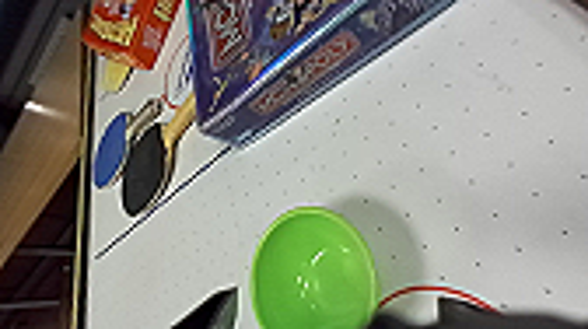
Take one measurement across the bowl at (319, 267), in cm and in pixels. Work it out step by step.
True size ≈ 10.0 cm
Edge pixels: (253, 267), (372, 267)
Size in the image = 372 − 253 = 119 px
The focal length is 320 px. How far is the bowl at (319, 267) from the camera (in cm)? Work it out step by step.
Depth = focal length × true size ÷ size in the image = 320 × 10.0 ÷ 119 = 26.9 cm
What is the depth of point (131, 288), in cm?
48.9
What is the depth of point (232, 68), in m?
0.34
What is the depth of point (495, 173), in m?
0.22
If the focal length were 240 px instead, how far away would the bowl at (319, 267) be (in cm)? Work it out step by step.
Depth = focal length × true size ÷ size in the image = 240 × 10.0 ÷ 119 = 20.2 cm
